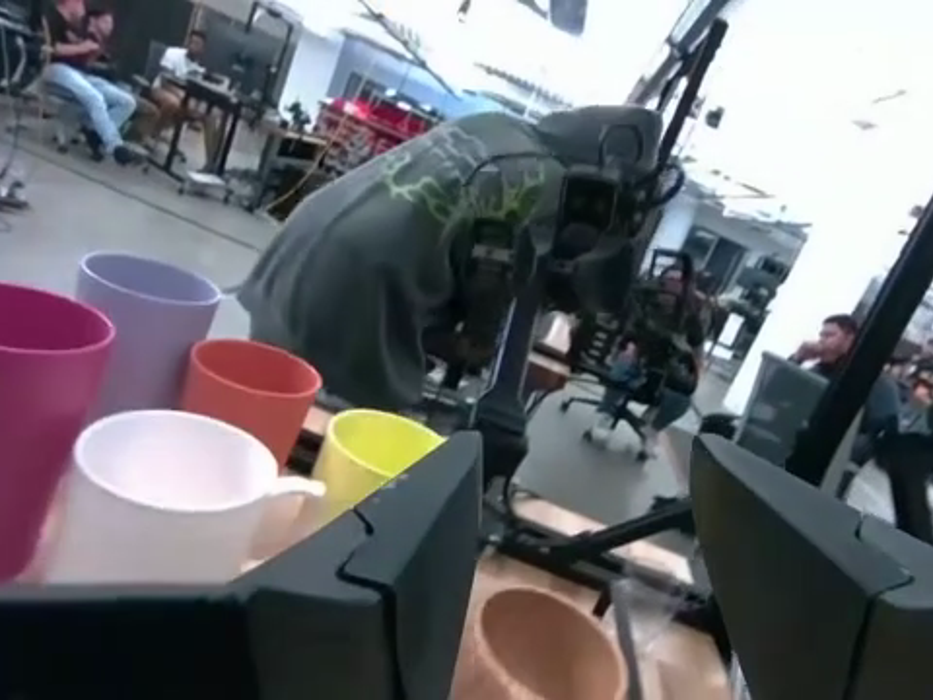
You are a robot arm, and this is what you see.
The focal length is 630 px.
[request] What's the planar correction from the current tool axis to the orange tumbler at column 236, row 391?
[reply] Shift 188 millimetres left and 89 millimetres down.
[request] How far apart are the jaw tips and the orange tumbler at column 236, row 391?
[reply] 317 millimetres, roughly.
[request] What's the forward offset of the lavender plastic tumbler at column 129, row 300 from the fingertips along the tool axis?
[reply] The lavender plastic tumbler at column 129, row 300 is 248 millimetres ahead.
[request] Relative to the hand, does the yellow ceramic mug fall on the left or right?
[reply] left
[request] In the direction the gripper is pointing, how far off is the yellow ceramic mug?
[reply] Approximately 294 millimetres.
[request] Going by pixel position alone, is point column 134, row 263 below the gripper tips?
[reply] No.
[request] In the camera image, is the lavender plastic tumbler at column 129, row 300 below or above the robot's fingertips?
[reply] The lavender plastic tumbler at column 129, row 300 appears above the robot's fingertips in the camera image.
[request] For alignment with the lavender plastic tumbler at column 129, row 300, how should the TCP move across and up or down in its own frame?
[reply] Go 245 millimetres left and 37 millimetres down.
